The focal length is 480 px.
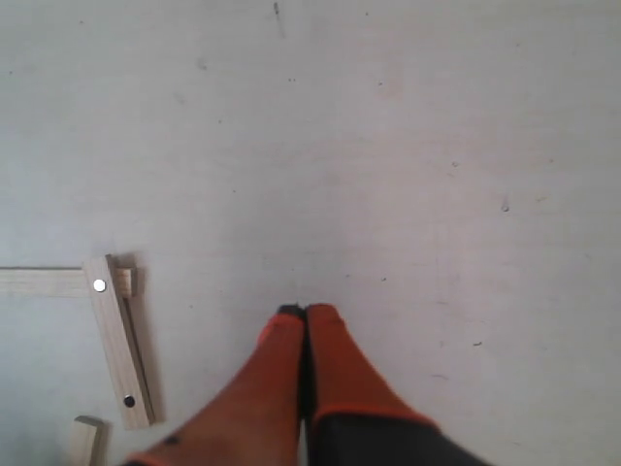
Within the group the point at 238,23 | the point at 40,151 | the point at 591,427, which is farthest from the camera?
the point at 40,151

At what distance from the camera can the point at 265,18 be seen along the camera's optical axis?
0.997ft

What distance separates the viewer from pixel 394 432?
6.7 cm

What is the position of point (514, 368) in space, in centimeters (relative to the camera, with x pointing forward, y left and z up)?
(27.1, -11.5, -8.7)

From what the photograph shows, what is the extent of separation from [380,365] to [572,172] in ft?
0.508

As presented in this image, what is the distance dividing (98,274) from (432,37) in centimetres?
25.0

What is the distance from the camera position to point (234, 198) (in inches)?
11.91

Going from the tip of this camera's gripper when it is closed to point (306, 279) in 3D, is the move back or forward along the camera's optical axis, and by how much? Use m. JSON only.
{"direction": "forward", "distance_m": 0.172}

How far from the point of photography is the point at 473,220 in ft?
0.910

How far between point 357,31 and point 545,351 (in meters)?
0.215

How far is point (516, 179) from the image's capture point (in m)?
0.274

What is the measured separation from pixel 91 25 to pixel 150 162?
10.3 centimetres

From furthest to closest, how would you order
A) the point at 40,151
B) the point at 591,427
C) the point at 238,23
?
the point at 40,151 → the point at 238,23 → the point at 591,427

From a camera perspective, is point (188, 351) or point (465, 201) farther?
point (188, 351)

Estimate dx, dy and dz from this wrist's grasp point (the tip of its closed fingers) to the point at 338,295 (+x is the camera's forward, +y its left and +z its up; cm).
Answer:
(16.9, -1.8, -1.8)

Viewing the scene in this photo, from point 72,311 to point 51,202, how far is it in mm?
74

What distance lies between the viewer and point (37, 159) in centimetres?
32.7

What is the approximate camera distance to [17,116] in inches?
13.03

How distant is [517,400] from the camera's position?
27.0 centimetres

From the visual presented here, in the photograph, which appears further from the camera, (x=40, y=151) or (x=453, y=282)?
(x=40, y=151)

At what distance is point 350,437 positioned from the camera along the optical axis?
65 mm

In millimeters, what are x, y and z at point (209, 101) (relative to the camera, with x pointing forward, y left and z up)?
(308, 64, 72)

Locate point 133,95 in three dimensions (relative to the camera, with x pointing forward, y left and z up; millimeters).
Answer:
(317, 116, 77)

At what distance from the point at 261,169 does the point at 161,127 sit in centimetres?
7.3

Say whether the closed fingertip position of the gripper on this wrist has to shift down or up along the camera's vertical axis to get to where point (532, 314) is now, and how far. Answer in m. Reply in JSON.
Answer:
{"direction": "down", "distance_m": 0.025}

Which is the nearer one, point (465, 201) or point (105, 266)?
point (465, 201)

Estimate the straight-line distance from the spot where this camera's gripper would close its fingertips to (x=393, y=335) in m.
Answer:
0.175
